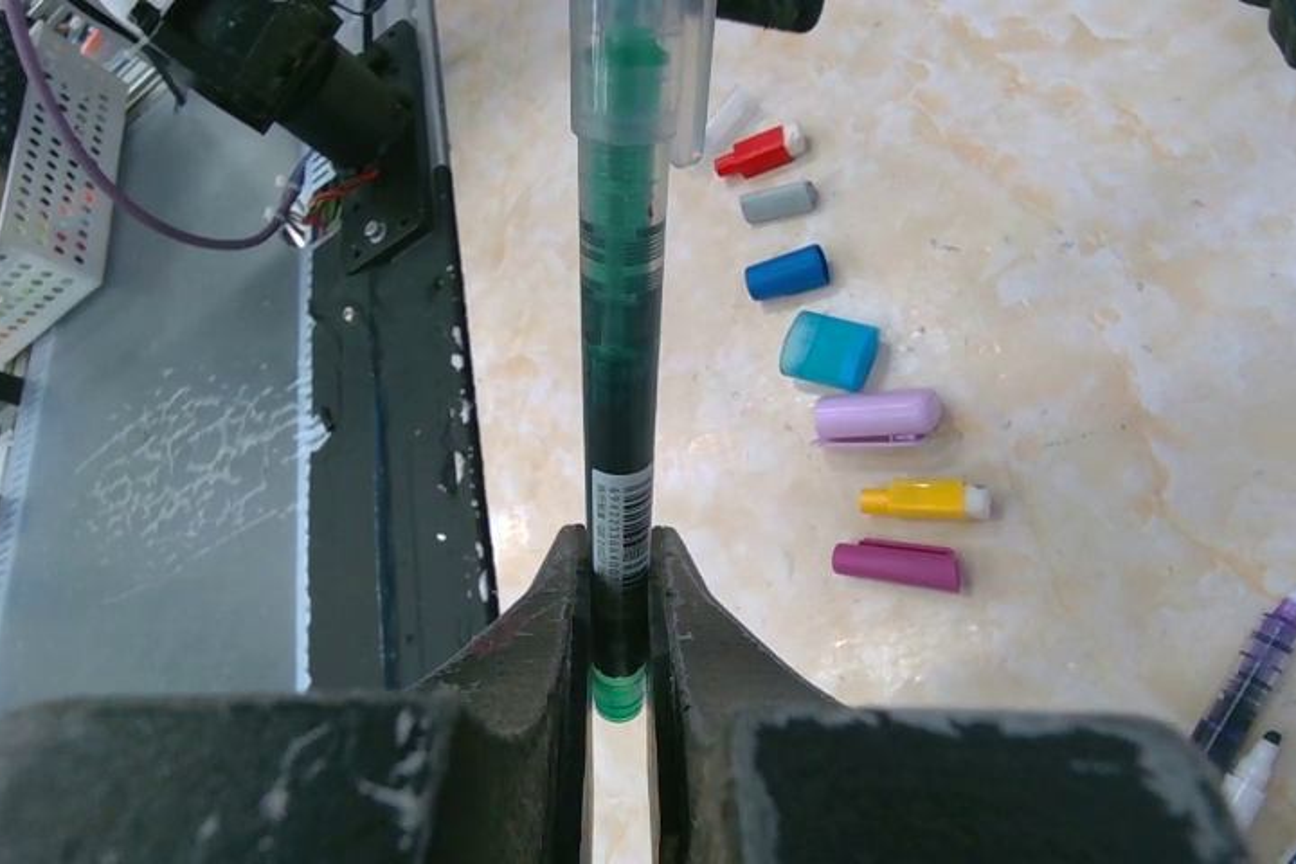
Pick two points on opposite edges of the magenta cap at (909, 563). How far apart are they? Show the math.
Actual size ≈ 4.2 cm
Edge pixels: (832, 553), (960, 571)
Size in pixels = sqrt((960 - 832)^2 + (571 - 553)^2) = 129 px
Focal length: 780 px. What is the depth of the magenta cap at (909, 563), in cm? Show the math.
Depth = focal length * actual size / size in pixels = 780 * 4.2 / 129 = 25.4 cm
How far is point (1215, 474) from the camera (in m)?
0.225
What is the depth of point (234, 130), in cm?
65.0
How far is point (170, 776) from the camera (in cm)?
3.2
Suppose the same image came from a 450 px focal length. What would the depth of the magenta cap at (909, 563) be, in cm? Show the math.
Depth = focal length * actual size / size in pixels = 450 * 4.2 / 129 = 14.7 cm
